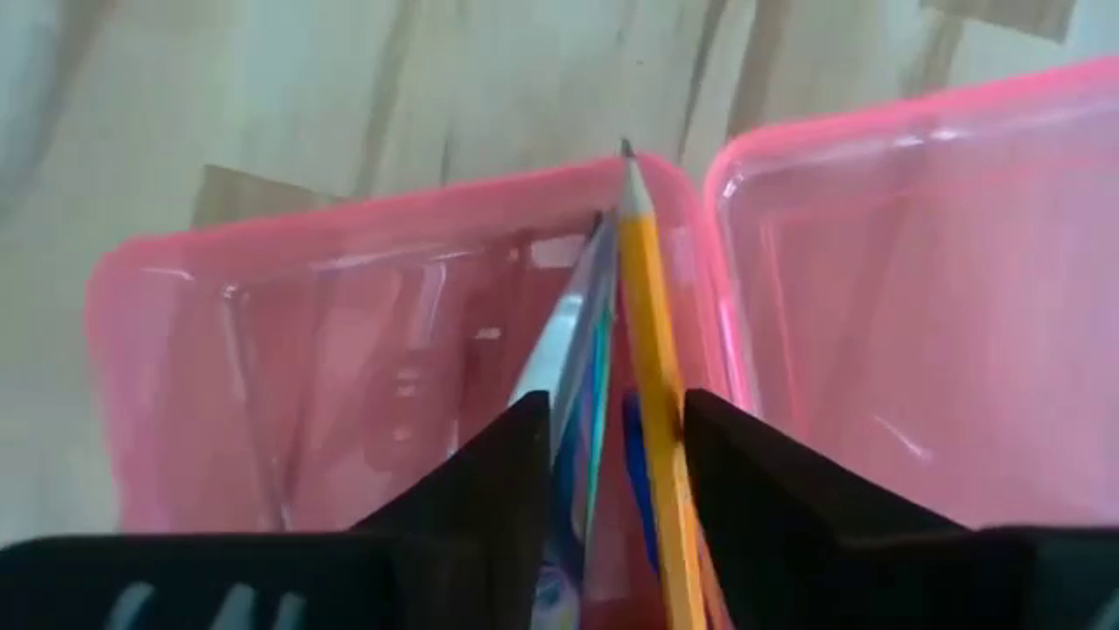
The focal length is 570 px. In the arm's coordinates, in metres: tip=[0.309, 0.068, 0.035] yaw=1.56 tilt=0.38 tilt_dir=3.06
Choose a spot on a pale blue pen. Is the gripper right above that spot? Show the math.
Pale blue pen: pixel (574, 359)
Spot straight below the gripper: (625, 412)
Offset right in the picture ≈ -0.010 m
Offset up in the picture ≈ 0.010 m
Picture right, in the arm's axes = (cos(yaw), sin(yaw)) = (cos(1.56), sin(1.56)) = (0.011, 1.000)
Picture up, in the arm's axes = (-sin(yaw), cos(yaw)) = (-1.000, 0.011)
Move = offset right × picture right + offset up × picture up = -0.010 × (0.011, 1.000) + 0.010 × (-1.000, 0.011) = (-0.010, -0.010) m
New position = tip + move = (0.309, 0.068) + (-0.010, -0.010) = (0.299, 0.058) m
Length of the move = √((-0.010)² + (-0.010)²) = 0.014 m
Lined up (within 0.02 m)? 0.014 < 0.02, so yes
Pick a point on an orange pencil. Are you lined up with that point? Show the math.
Orange pencil: pixel (651, 368)
Spot straight below the gripper: (625, 412)
Offset right in the picture ≈ 0.004 m
Offset up in the picture ≈ 0.009 m
Picture right, in the arm's axes = (cos(yaw), sin(yaw)) = (cos(1.56), sin(1.56)) = (0.011, 1.000)
Picture up, in the arm's axes = (-sin(yaw), cos(yaw)) = (-1.000, 0.011)
Move = offset right × picture right + offset up × picture up = 0.004 × (0.011, 1.000) + 0.009 × (-1.000, 0.011) = (-0.009, 0.004) m
New position = tip + move = (0.309, 0.068) + (-0.009, 0.004) = (0.300, 0.072) m
Length of the move = √((-0.009)² + 0.004²) = 0.010 m
Lined up (within 0.02 m)? 0.010 < 0.02, so yes
